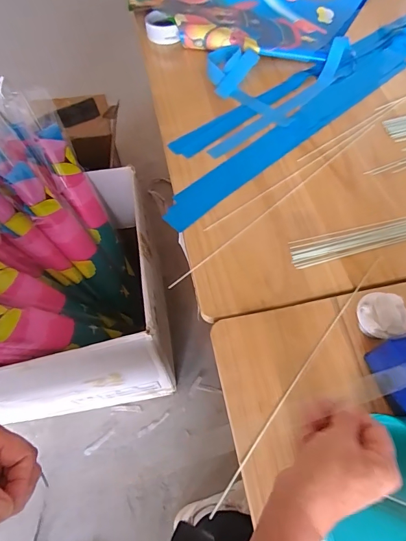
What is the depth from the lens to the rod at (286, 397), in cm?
42.2
